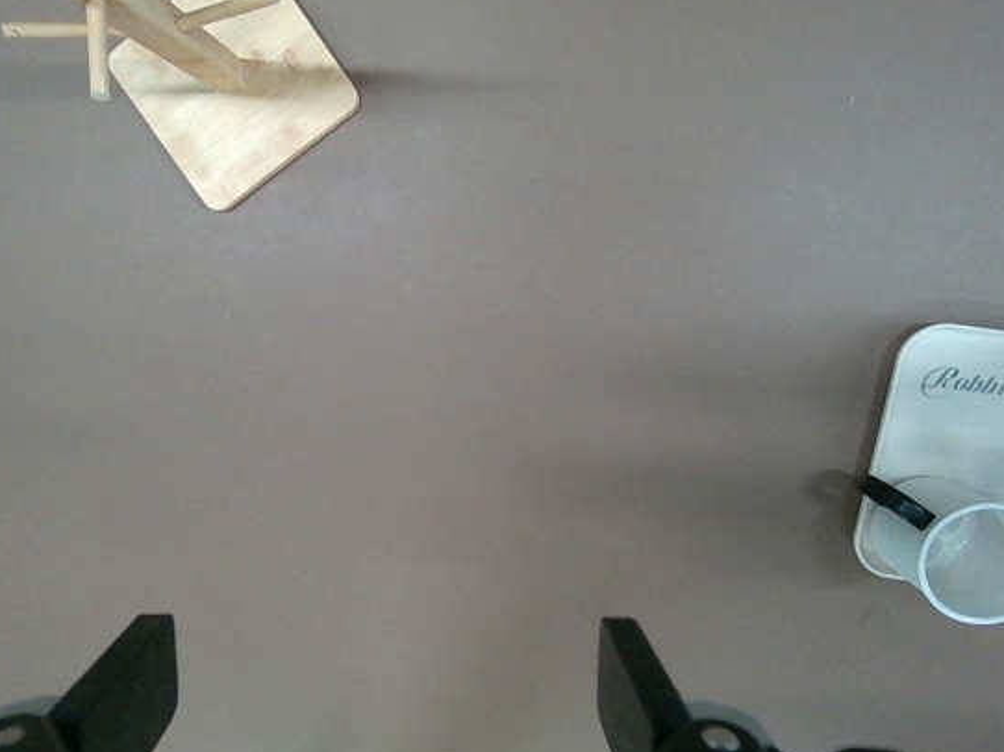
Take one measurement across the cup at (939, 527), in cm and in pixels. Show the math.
Actual size ≈ 10.5 cm
Edge pixels: (939, 478), (939, 608)
Size in pixels = 608 − 478 = 130 px
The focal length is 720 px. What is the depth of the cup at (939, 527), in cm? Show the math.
Depth = focal length × actual size ÷ size in pixels = 720 × 10.5 ÷ 130 = 58.2 cm
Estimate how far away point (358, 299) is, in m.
0.620
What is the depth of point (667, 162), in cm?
58.2
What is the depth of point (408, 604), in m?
0.661
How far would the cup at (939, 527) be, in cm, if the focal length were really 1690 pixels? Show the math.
Depth = focal length × actual size ÷ size in pixels = 1690 × 10.5 ÷ 130 = 136.5 cm
